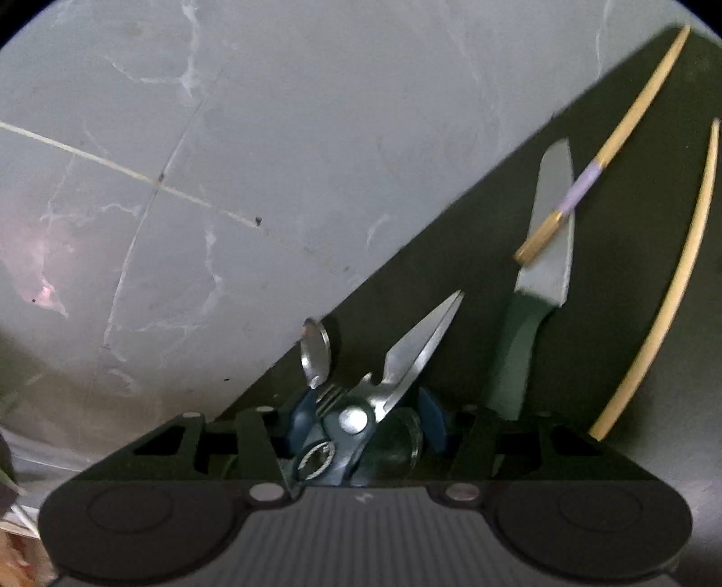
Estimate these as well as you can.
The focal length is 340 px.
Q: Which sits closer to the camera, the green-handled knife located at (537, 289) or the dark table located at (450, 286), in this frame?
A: green-handled knife
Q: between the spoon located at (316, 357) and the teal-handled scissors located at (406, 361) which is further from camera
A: spoon
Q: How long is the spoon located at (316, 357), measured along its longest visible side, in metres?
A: 0.044
